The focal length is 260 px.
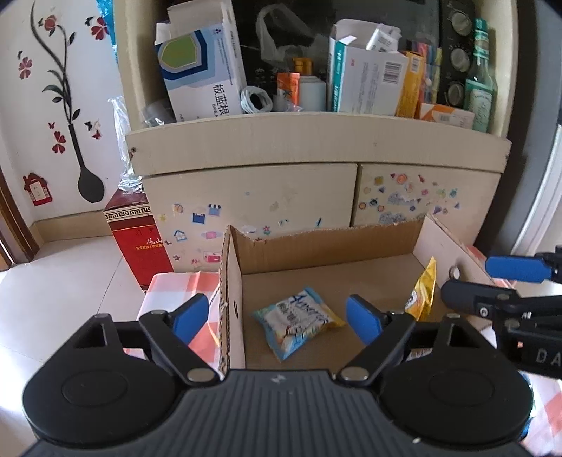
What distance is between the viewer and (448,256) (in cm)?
29.1

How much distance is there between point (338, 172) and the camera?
29.6 centimetres

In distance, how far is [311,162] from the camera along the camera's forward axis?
0.29 meters

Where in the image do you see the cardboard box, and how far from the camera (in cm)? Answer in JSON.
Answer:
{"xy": [327, 243], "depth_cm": 34.6}

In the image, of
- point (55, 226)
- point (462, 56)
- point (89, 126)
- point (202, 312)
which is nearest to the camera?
point (202, 312)

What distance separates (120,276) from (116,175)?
34.5 centimetres

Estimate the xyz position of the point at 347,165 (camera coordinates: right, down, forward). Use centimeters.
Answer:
(8.1, -8.3, 29.2)

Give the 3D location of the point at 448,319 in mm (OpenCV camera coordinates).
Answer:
(65, 32, 81)

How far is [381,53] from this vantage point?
20.5 cm

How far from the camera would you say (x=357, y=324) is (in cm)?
12.5

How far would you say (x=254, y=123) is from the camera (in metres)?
0.26

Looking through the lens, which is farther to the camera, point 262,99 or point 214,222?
point 214,222

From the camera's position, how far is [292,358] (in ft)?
0.78

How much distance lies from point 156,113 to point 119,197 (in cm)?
35.1

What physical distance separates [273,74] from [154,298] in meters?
0.34

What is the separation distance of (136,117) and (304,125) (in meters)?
0.20

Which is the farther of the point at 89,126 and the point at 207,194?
the point at 89,126

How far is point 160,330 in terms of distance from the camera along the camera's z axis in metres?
0.08
